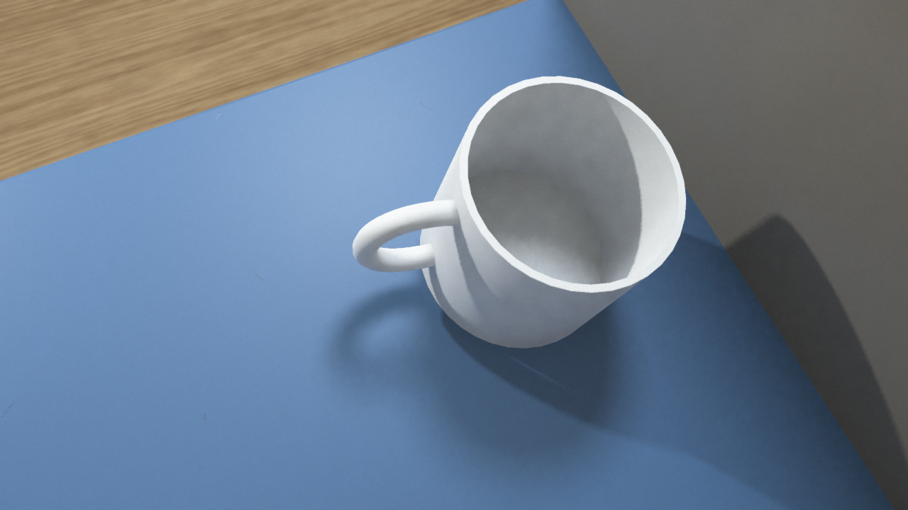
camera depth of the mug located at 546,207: 39 centimetres
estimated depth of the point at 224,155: 36 centimetres
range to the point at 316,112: 38 centimetres
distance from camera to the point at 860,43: 29 centimetres
